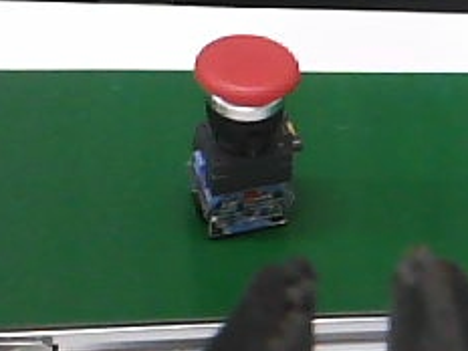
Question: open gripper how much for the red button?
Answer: around 0.037 m

